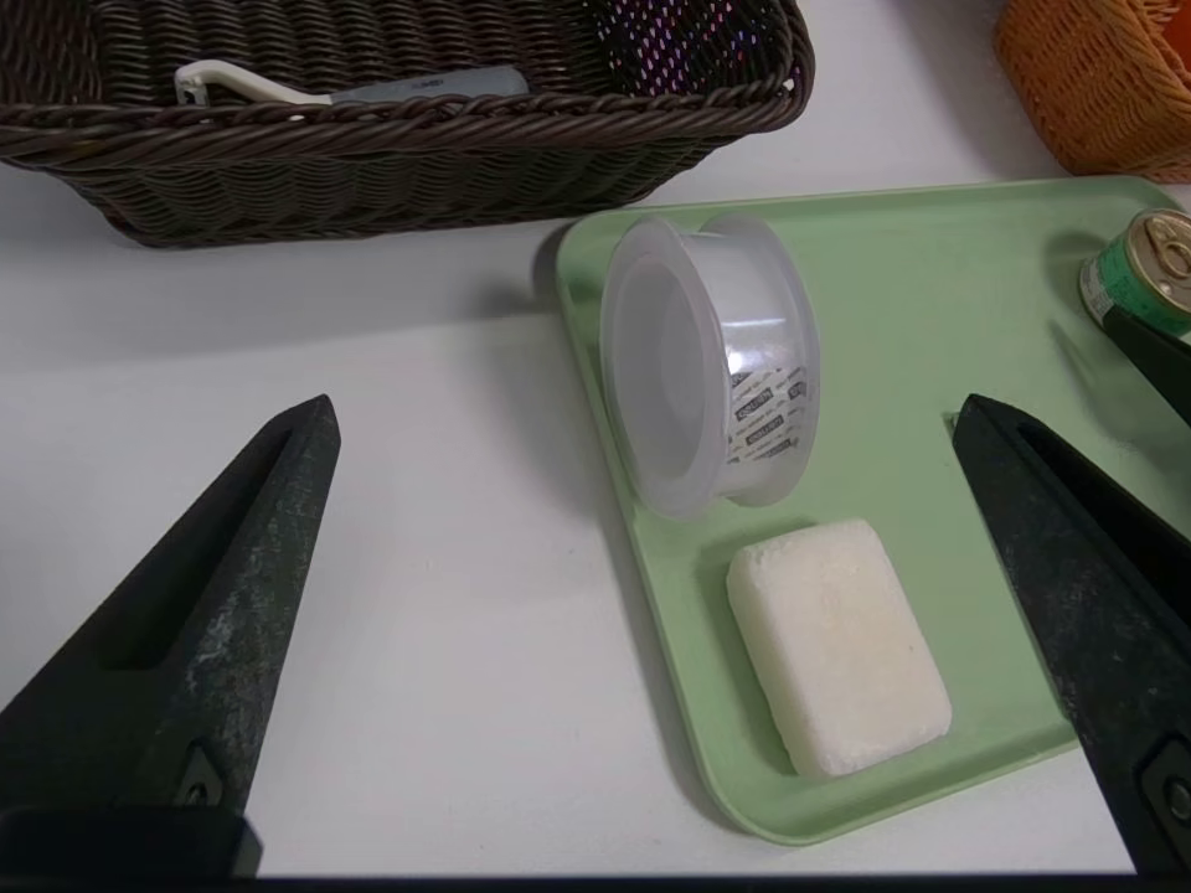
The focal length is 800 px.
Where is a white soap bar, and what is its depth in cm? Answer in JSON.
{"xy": [849, 674], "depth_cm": 28.2}
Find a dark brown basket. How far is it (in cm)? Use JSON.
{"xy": [32, 78], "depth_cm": 27.9}
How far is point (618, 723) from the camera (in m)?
0.29
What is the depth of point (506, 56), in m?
0.40
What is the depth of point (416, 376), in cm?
32.6
